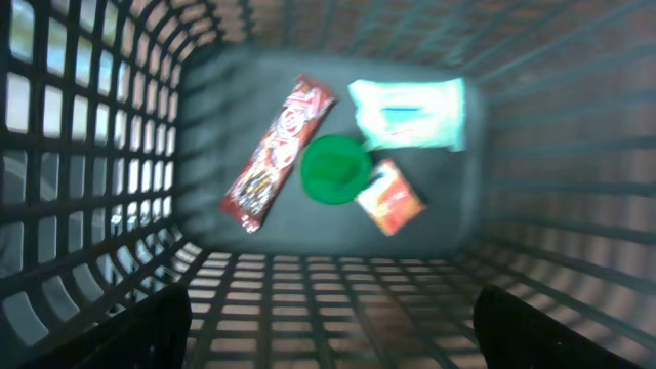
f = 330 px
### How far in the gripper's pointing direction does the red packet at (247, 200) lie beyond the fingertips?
0.248 metres

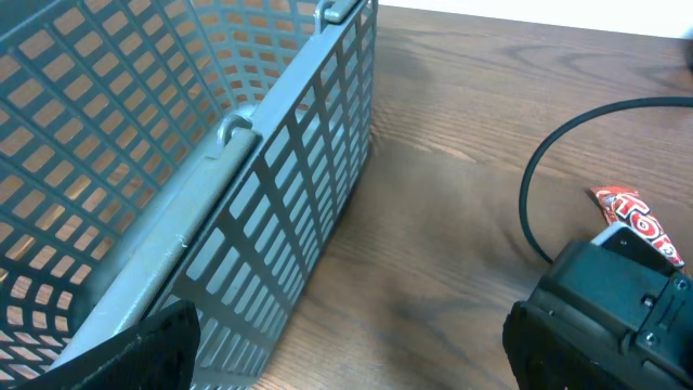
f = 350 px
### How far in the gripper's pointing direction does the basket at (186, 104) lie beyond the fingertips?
0.381 metres

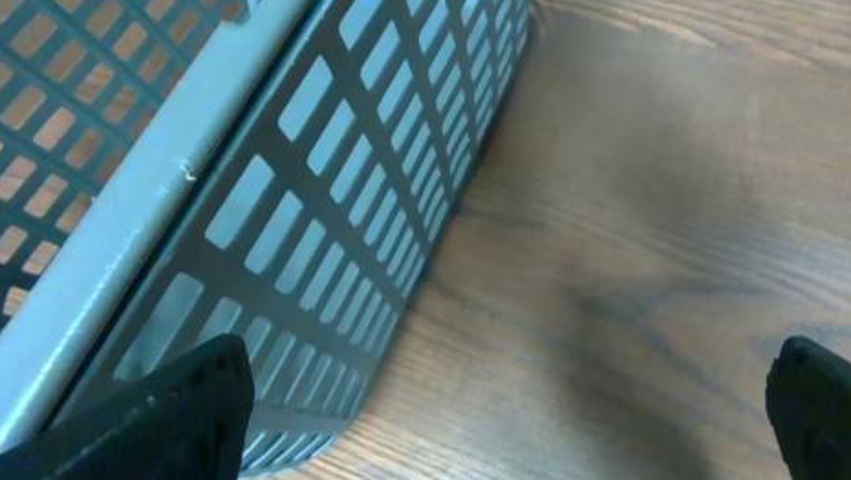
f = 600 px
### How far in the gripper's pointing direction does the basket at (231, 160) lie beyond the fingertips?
0.042 metres

